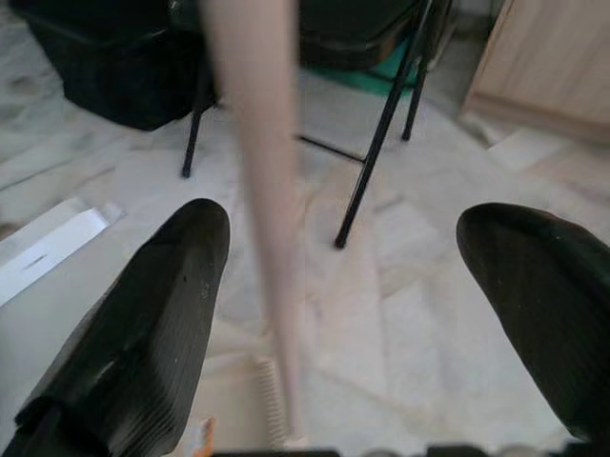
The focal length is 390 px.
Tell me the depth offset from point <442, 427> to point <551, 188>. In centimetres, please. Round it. Point <551, 188> is farther by 34 cm.
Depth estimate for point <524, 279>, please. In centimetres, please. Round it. Its depth is about 8 cm.
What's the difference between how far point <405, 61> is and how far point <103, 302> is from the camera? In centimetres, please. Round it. Roughly 58 cm farther from the camera.
